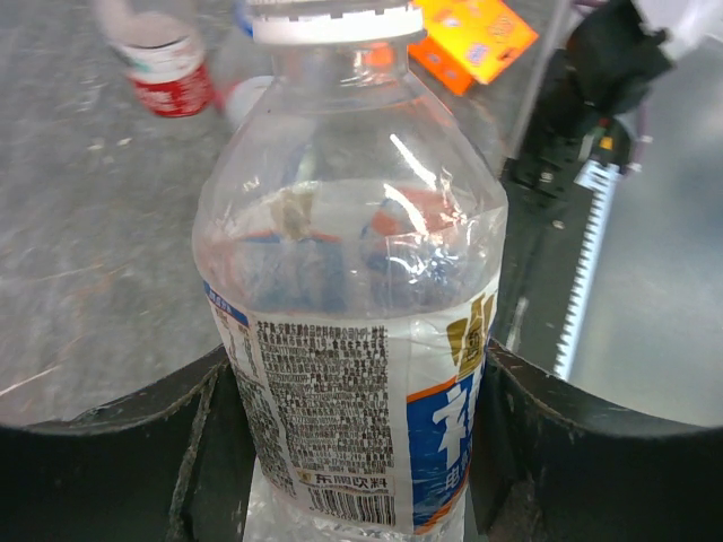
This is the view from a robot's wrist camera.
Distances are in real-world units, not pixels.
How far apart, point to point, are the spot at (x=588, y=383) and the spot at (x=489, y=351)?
37.5 cm
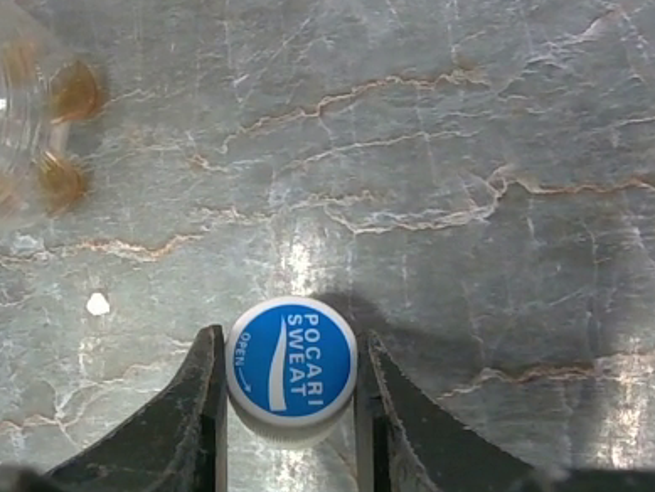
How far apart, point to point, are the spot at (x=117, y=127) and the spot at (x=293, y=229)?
5.9 cm
